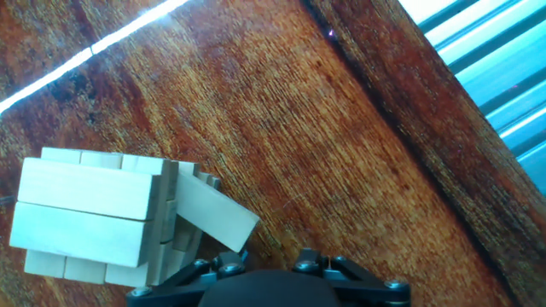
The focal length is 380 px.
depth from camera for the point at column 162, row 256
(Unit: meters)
Depth: 0.236 m.
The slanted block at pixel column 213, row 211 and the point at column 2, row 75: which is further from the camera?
The point at column 2, row 75 is deeper.
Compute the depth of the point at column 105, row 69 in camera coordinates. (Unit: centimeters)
It's roughly 32.8 cm from the lens.
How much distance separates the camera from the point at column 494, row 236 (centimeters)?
Close to 29.1 cm.
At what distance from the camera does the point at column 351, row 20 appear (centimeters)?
Around 31.2 cm.
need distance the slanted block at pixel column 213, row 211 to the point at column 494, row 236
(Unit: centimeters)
Somewhere around 21.0 cm.
